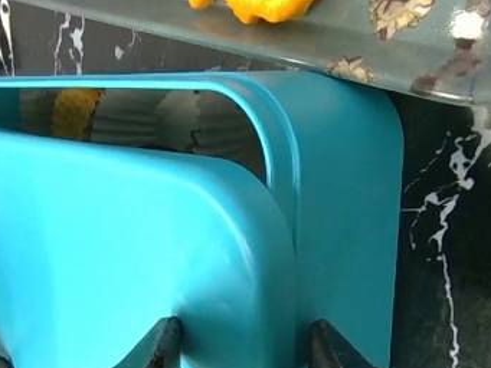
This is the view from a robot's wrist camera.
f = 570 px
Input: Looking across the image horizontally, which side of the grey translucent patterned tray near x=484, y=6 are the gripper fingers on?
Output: Left
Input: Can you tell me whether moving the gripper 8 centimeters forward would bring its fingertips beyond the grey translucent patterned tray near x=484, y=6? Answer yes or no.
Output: Yes
